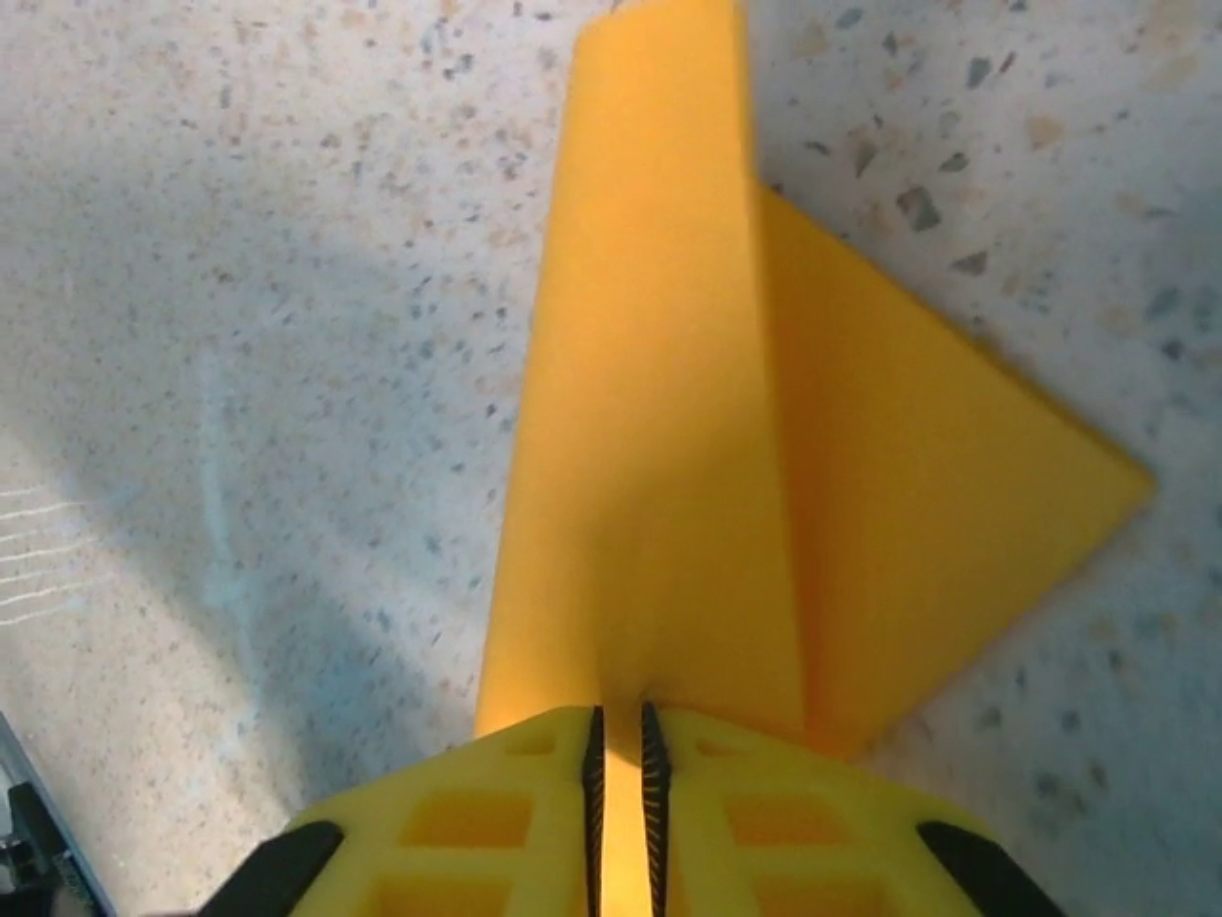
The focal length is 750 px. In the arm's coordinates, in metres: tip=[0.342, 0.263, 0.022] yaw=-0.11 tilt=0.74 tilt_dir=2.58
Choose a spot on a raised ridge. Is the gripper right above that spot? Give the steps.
Raised ridge: at (632, 696)
Spot straight below the gripper: (627, 742)
Offset right in the picture ≈ 0.000 m
Offset up in the picture ≈ 0.006 m
Picture right, in the arm's axes = (cos(yaw), sin(yaw)) = (cos(-0.11), sin(-0.11)) = (0.994, -0.110)
Picture up, in the arm's axes = (-sin(yaw), cos(yaw)) = (0.110, 0.994)
Move = offset right × picture right + offset up × picture up = 0.000 × (0.994, -0.110) + 0.006 × (0.110, 0.994) = (0.001, 0.006) m
Goal = tip + move = (0.342, 0.263) + (0.001, 0.006) = (0.343, 0.269) m
Distance to move = √(0.001² + 0.006²) = 0.006 m
Lined up (within 0.02 m)? 0.006 < 0.02, so yes
